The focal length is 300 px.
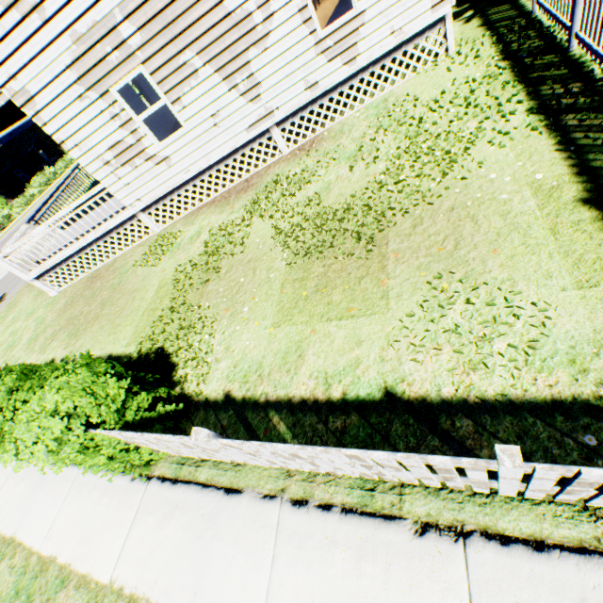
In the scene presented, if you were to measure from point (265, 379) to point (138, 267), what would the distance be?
6.84 meters

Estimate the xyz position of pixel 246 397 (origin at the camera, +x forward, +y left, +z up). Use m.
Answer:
(4.50, 0.82, -1.43)

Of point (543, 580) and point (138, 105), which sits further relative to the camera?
point (138, 105)

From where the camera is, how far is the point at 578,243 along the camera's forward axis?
3.57 m

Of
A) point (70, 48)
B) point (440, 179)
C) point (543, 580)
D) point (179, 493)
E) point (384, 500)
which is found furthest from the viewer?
point (70, 48)

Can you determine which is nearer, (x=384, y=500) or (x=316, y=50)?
(x=384, y=500)

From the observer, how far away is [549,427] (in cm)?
273

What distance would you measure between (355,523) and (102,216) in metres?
12.6

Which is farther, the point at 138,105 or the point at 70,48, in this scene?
the point at 138,105

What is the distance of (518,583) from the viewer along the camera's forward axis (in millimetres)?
2232

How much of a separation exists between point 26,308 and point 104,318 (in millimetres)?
6727

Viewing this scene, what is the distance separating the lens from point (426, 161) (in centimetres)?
571

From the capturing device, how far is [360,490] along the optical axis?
9.96ft

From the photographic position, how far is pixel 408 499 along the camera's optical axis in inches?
111

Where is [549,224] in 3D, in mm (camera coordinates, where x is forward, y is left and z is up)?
(3873, -3189, 986)

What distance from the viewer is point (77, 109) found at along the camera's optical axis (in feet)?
24.7

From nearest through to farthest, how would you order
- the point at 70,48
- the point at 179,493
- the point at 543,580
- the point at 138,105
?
the point at 543,580 < the point at 179,493 < the point at 70,48 < the point at 138,105

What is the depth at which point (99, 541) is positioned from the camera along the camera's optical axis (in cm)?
410

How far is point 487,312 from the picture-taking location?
141 inches

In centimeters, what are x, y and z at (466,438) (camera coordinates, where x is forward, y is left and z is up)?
(297, -163, -135)

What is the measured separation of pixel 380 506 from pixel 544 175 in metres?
4.89

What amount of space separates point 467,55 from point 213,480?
1054 cm

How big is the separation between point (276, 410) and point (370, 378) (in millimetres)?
1367
